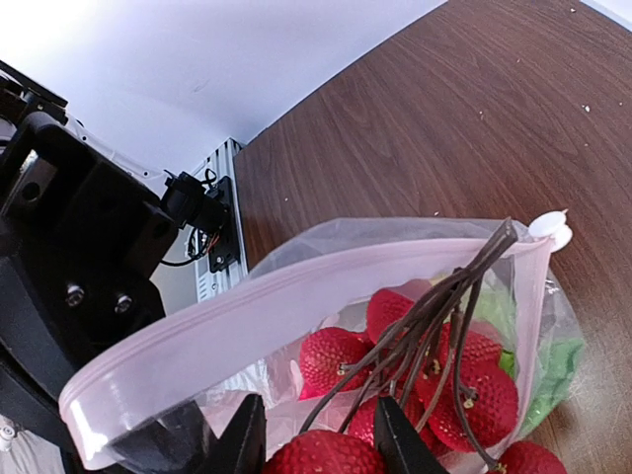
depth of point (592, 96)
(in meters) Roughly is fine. 0.29 m
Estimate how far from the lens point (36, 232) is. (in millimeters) 66 mm
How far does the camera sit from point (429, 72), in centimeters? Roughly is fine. 46 cm
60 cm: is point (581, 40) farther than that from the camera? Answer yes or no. no
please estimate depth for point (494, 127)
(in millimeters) 363 mm
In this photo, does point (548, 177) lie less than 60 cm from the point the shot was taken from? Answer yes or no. yes
